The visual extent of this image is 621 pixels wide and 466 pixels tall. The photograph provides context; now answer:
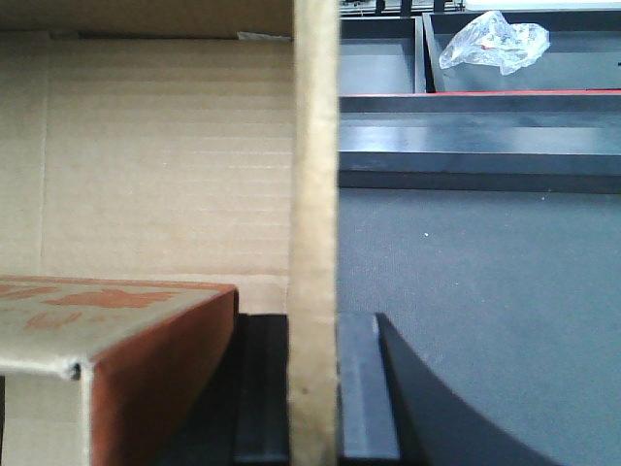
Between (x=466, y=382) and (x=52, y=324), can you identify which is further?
(x=466, y=382)

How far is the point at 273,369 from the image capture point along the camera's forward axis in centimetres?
8.8

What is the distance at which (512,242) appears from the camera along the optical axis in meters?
0.68

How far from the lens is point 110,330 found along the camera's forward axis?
114 mm

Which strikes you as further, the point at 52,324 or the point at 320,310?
the point at 52,324

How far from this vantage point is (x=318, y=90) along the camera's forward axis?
77 mm

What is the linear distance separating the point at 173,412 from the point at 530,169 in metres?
0.68

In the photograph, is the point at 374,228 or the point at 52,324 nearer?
the point at 52,324

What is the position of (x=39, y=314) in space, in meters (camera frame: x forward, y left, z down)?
(0.136, 0.076, 0.027)

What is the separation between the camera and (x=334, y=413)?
7.3 centimetres

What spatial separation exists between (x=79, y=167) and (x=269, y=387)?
229 millimetres

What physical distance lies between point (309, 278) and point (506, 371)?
554 mm

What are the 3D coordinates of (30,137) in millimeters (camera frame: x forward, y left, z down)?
(273, 157, -45)

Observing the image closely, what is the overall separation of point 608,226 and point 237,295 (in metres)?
0.64

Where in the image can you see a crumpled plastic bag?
(490, 41)

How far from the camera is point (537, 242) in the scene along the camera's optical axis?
674 mm

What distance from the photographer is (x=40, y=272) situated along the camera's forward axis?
26.2 cm

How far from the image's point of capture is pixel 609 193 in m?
0.71
